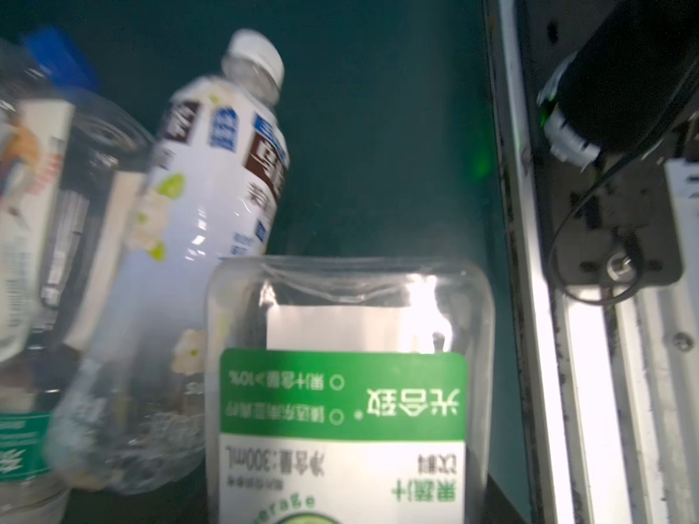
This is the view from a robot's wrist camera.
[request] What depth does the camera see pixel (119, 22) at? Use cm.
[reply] 20.8 centimetres
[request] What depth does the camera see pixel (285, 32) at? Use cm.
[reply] 20.8 centimetres
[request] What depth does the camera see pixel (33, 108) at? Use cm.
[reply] 12.5 centimetres
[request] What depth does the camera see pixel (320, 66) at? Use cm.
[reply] 20.3 centimetres
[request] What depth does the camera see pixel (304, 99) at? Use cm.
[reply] 19.8 centimetres
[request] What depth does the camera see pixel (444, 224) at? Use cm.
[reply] 18.3 centimetres
